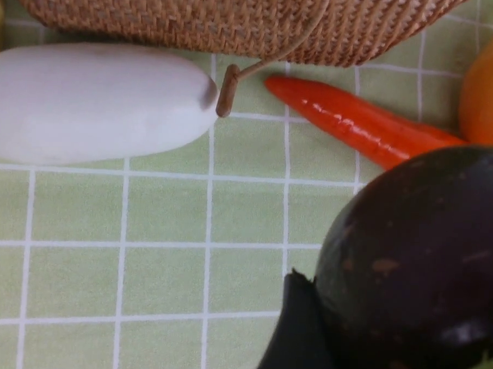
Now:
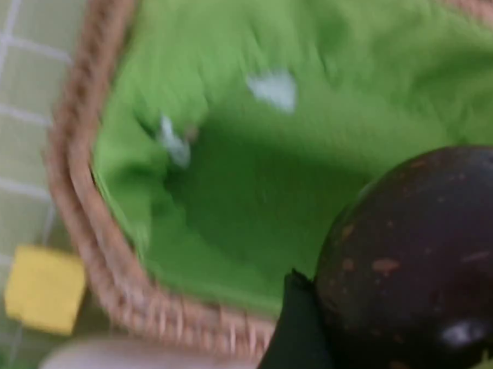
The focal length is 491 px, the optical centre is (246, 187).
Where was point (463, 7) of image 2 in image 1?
out of view
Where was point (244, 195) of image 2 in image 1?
out of view
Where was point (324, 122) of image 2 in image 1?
out of view
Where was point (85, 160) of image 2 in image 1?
out of view
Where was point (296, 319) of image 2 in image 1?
on the gripper
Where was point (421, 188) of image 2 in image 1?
on the gripper
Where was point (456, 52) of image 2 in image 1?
out of view
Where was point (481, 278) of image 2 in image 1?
on the gripper
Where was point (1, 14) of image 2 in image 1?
out of view
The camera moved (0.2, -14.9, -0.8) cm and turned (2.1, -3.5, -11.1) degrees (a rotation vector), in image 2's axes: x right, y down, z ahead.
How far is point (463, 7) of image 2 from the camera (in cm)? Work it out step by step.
Match in image 1: out of view, so can't triangulate
Estimated depth ≈ 21.8 cm
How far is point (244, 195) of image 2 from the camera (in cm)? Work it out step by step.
Match in image 1: out of view, so can't triangulate
Estimated depth ≈ 29.7 cm
